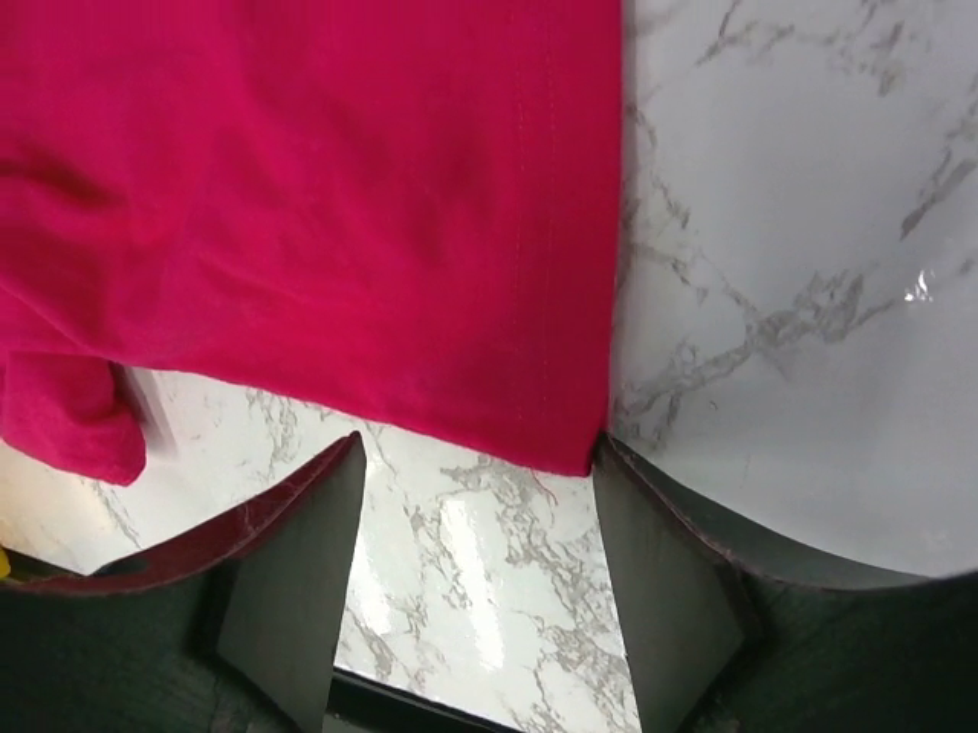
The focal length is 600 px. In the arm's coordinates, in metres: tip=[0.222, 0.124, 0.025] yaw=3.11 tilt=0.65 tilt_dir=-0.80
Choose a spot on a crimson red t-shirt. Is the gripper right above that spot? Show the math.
Crimson red t-shirt: pixel (344, 206)
Spot straight below the gripper: (498, 431)
Offset right in the picture ≈ -0.040 m
Offset up in the picture ≈ 0.056 m
Picture right, in the arm's axes = (cos(yaw), sin(yaw)) = (cos(3.11), sin(3.11)) = (-1.000, 0.032)
Picture up, in the arm's axes = (-sin(yaw), cos(yaw)) = (-0.032, -1.000)
Move = offset right · picture right + offset up · picture up = -0.040 · (-1.000, 0.032) + 0.056 · (-0.032, -1.000) = (0.038, -0.057) m
Target = tip + move = (0.222, 0.124) + (0.038, -0.057) = (0.260, 0.067) m
Length of the move = √(0.038² + (-0.057)²) = 0.069 m
Lined up (within 0.02 m)? 0.069 ≥ 0.02, so no
